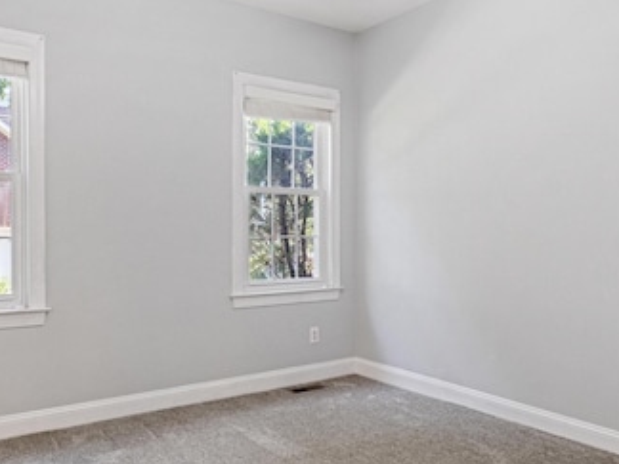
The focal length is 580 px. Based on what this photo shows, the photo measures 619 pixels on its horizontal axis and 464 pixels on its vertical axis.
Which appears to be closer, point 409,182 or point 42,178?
point 42,178

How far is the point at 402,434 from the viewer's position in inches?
126

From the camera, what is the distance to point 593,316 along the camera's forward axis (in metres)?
3.00

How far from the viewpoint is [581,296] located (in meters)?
3.06

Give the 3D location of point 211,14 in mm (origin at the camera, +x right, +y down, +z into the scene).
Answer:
(-649, -1449, 3897)

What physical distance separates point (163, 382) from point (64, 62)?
2.02 meters

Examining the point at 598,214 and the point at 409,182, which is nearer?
the point at 598,214

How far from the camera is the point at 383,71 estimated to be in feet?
14.3

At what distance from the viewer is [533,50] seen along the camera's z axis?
10.8 ft

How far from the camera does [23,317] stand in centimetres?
325

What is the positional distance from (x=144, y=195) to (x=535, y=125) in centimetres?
238

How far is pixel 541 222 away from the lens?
3256mm

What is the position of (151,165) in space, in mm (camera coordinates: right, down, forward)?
(-981, -417, 3666)

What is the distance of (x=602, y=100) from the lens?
296 centimetres

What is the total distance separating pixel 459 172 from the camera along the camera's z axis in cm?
373

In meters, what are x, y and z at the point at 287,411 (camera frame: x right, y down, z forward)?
(-0.13, 1.13, 3.62)

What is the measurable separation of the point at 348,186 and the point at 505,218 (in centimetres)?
144

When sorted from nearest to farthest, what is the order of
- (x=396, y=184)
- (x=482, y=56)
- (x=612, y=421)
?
(x=612, y=421) < (x=482, y=56) < (x=396, y=184)

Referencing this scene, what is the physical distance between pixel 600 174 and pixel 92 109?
9.42 ft

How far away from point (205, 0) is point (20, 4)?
1.13m

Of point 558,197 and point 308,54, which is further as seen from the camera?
point 308,54

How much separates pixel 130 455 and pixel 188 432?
1.28 ft

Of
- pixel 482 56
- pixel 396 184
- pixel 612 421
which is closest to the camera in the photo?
pixel 612 421
